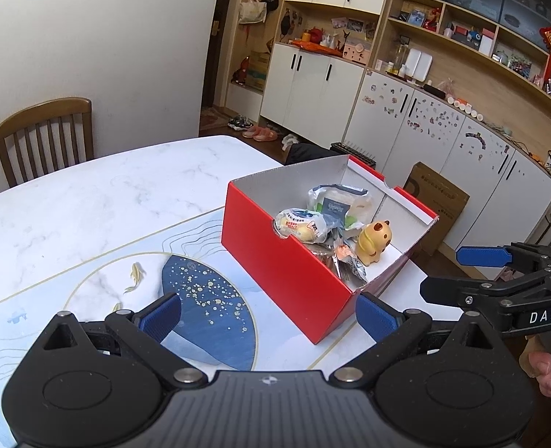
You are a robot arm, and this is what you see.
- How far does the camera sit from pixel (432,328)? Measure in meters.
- approximately 0.083 meters
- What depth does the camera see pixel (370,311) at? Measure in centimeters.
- approximately 11.7 centimeters
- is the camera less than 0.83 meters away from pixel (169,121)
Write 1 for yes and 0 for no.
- 0
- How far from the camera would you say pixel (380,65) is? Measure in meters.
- approximately 1.724 meters
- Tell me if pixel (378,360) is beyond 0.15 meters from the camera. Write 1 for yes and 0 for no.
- 0
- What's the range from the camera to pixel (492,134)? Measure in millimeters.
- approximately 1281 millimeters
